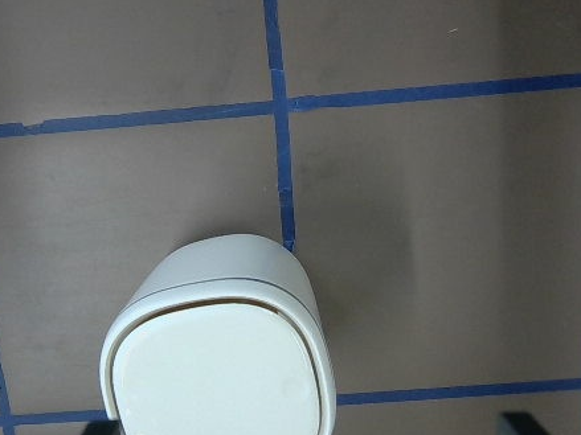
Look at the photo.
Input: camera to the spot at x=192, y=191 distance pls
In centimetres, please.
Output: 45.1 centimetres.
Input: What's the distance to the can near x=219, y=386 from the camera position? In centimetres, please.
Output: 34.2 centimetres.
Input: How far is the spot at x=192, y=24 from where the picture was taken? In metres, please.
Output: 0.420 metres.
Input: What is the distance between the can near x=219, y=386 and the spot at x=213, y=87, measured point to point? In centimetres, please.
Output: 20.8 centimetres.
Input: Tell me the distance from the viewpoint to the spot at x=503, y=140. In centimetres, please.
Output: 44.6 centimetres.
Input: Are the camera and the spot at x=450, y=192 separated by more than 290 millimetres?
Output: Yes.
